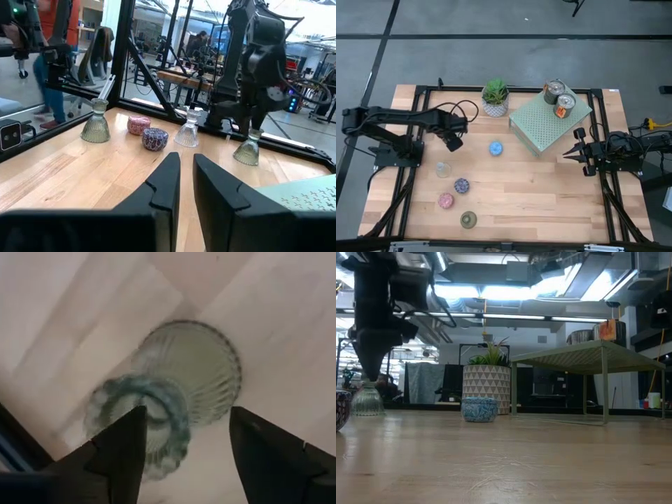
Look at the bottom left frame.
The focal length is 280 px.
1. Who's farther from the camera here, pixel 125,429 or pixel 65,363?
pixel 65,363
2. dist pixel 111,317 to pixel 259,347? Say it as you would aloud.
ninety-five millimetres
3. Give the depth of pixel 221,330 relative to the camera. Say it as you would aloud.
one hundred sixty-eight millimetres
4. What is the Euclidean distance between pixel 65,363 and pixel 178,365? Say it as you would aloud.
eighty-four millimetres
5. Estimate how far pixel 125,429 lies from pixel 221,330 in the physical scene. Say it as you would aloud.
one hundred six millimetres
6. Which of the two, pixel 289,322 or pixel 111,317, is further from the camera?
pixel 111,317
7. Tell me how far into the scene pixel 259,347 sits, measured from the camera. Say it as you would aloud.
one hundred sixty-six millimetres
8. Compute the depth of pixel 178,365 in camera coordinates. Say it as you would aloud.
one hundred seventy-five millimetres
